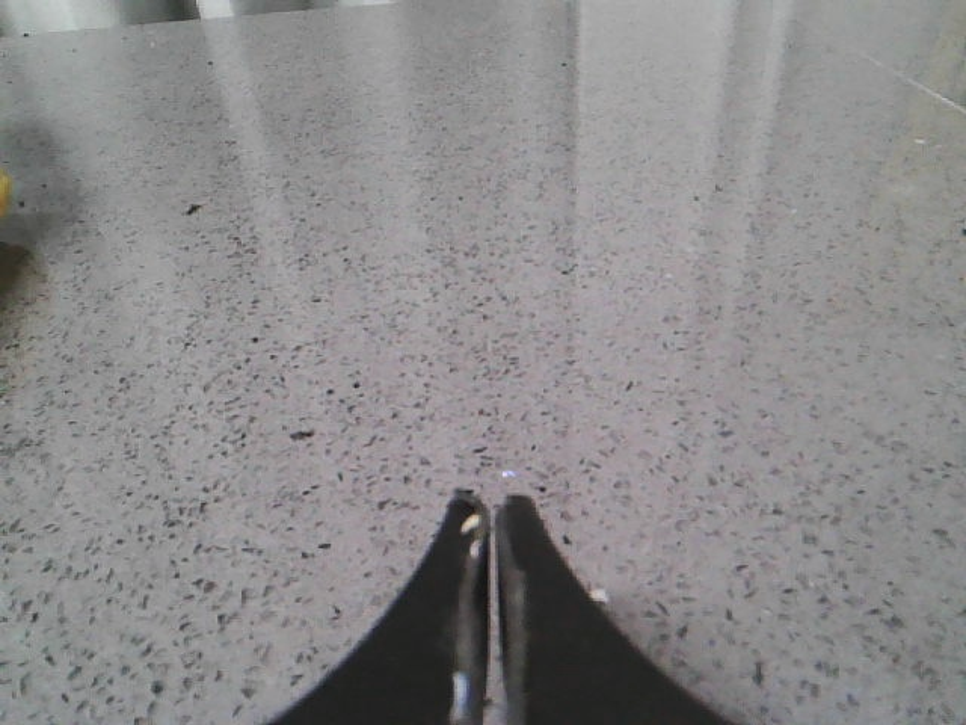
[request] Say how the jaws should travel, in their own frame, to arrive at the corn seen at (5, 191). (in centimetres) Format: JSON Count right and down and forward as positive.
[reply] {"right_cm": -18.4, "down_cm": -2.6, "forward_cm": 19.4}
